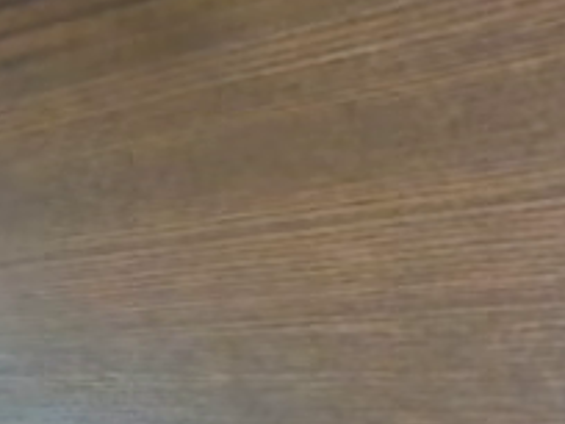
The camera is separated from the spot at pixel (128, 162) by 29 cm.
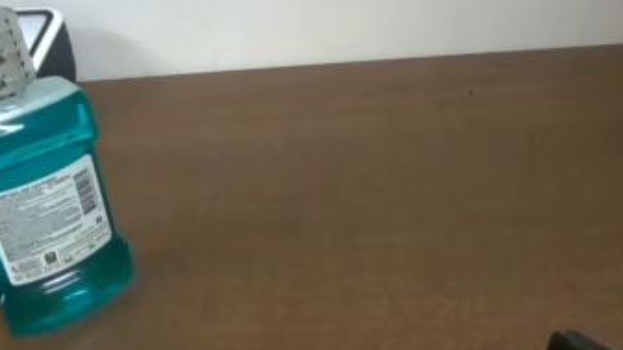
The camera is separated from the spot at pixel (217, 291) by 35 cm.
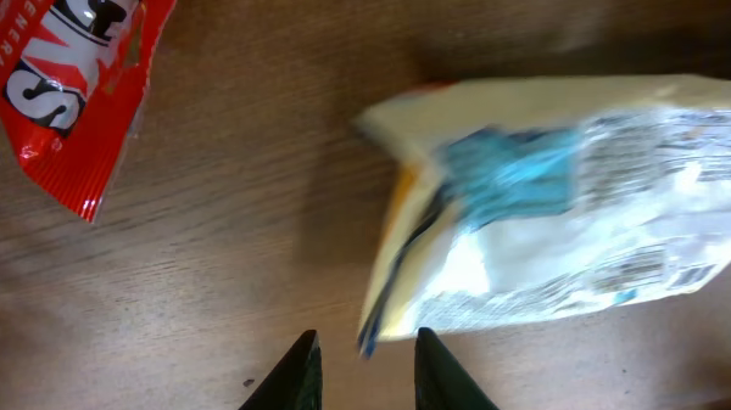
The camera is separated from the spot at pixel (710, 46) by 17 cm.
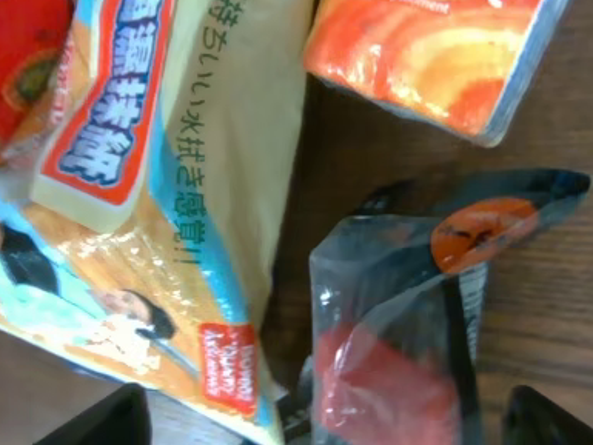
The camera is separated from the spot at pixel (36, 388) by 25 cm.
